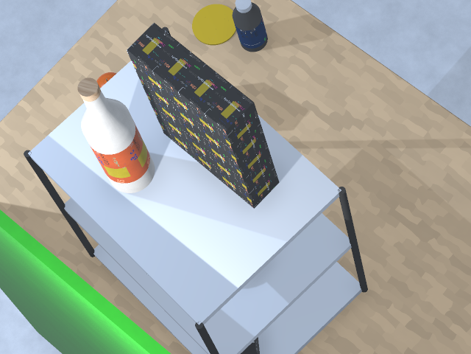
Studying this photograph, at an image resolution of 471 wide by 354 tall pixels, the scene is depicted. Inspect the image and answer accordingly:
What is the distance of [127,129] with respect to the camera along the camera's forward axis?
7.824ft

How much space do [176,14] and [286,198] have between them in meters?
0.81

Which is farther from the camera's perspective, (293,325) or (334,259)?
(293,325)

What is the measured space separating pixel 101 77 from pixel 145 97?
515mm

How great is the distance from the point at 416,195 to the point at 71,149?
2.338 feet

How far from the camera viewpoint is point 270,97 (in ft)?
10.17

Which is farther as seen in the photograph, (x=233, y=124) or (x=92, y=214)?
(x=92, y=214)

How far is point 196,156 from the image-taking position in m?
2.53

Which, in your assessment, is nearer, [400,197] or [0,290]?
[400,197]

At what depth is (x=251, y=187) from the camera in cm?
244.4

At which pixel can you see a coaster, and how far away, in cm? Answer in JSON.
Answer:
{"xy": [213, 24], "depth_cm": 317.8}

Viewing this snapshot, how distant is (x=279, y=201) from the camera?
2.51m

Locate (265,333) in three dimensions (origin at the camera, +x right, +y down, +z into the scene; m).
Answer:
(0.054, 0.282, 2.897)

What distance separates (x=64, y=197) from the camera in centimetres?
308.1

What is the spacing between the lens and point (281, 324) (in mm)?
2899

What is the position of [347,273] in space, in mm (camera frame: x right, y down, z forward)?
(204, 175, 2919)

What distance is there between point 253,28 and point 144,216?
659 mm

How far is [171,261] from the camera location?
98.14 inches
